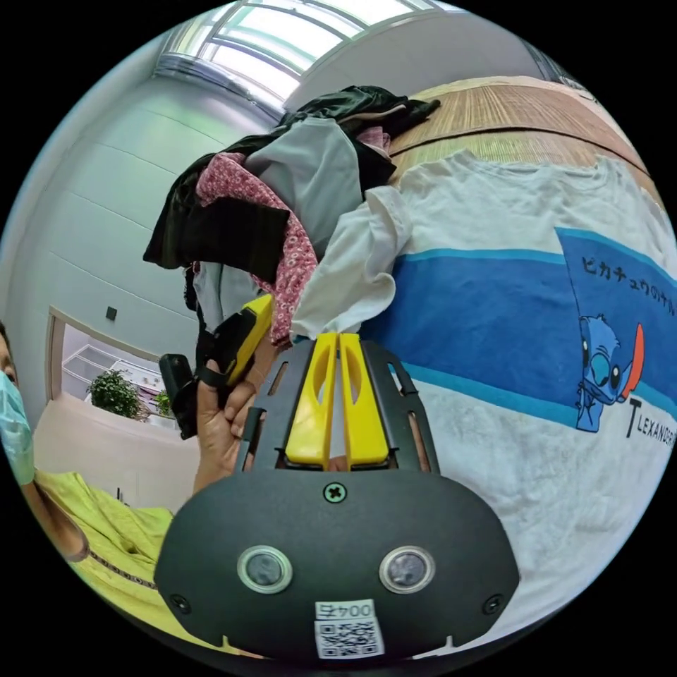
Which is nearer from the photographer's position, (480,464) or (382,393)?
(382,393)

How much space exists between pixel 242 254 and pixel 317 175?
0.218 m

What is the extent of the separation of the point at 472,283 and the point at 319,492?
0.194m

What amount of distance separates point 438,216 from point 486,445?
24.6 centimetres

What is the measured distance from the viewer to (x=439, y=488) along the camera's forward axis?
0.140ft

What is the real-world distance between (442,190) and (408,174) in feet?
0.220

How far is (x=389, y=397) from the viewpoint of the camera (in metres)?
0.078

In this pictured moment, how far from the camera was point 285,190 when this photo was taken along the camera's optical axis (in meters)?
0.328

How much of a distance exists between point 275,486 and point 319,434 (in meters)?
0.025

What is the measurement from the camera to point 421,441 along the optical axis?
64 millimetres

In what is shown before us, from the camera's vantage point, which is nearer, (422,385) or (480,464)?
(480,464)

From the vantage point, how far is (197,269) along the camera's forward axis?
0.557 metres

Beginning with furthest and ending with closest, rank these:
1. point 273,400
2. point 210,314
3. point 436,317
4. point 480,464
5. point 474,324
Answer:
point 210,314 > point 436,317 > point 474,324 > point 480,464 > point 273,400

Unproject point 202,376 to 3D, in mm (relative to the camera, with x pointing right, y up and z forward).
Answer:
(-141, -36, 174)

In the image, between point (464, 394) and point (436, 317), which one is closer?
point (464, 394)

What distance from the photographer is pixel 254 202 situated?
0.311m

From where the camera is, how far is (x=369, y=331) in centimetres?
21.8

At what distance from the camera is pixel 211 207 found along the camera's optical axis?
1.037ft

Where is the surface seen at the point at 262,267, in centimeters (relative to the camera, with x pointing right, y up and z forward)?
(-14.3, 14.2, 34.5)

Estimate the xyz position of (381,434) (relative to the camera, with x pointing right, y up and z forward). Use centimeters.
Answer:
(1.6, -3.3, 6.5)

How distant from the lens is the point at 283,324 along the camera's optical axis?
0.307 meters

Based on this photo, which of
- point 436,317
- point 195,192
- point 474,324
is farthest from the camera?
point 195,192

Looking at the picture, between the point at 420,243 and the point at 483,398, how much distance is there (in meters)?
0.176
